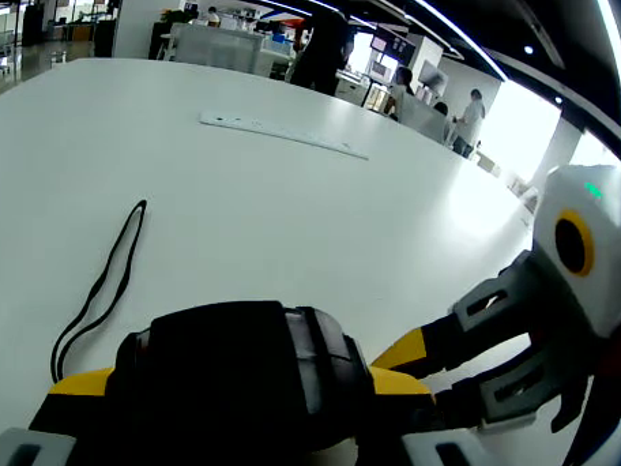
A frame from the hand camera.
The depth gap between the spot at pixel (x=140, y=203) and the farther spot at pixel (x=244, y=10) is 4.629 m.
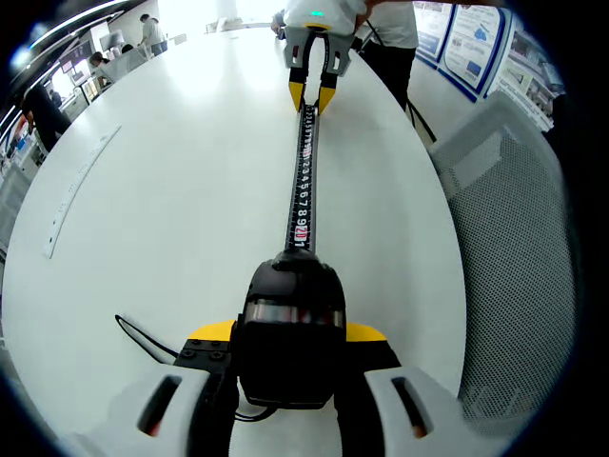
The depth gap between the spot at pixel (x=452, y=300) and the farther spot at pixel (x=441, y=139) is 0.075 m.
